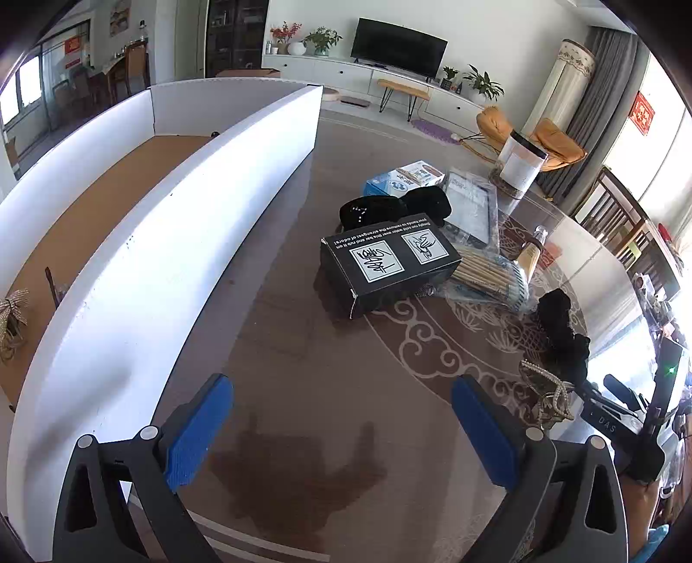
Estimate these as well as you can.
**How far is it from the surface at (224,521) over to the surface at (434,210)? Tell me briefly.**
I get 12.0 inches.

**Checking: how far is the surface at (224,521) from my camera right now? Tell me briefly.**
About 4.4 inches.

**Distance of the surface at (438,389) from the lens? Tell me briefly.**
Estimated at 7.3 inches.

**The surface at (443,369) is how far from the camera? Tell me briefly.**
That's 7.7 inches.

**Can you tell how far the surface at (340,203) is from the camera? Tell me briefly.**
11.0 inches from the camera.

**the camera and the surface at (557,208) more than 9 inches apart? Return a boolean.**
True

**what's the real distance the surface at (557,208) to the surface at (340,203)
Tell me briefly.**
Roughly 23.3 inches.

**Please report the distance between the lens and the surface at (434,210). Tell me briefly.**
I'd estimate 9.5 inches.

